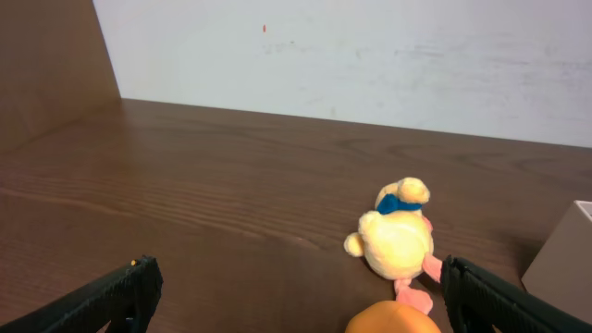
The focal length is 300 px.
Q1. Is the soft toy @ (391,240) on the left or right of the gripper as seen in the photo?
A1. right

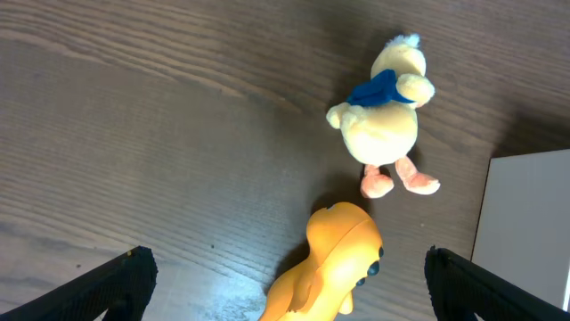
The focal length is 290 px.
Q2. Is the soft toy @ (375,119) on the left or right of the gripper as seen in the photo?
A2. right

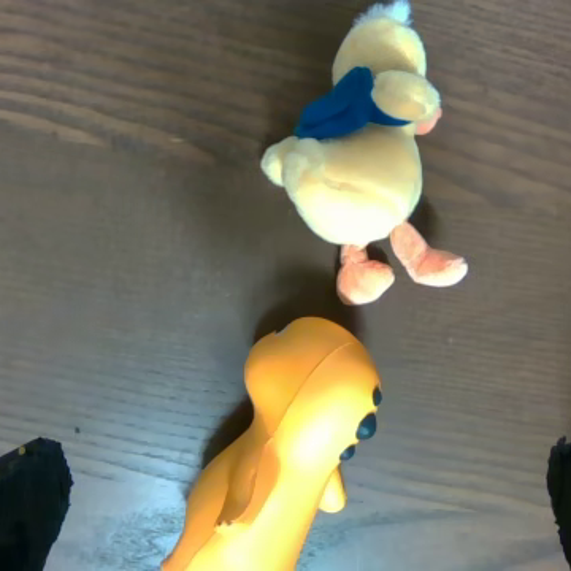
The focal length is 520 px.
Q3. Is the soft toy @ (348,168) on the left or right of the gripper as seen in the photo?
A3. right

